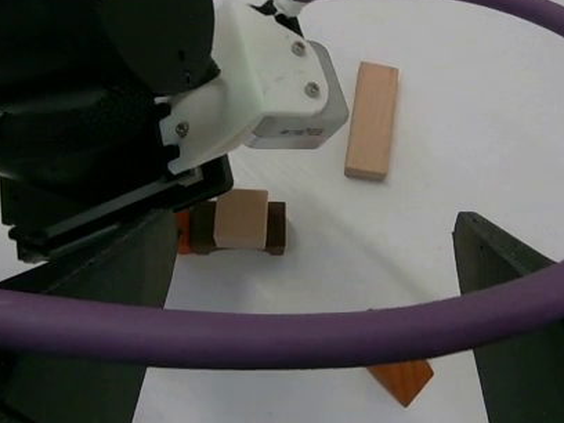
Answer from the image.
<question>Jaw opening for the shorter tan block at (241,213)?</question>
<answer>approx. 1.2 in</answer>
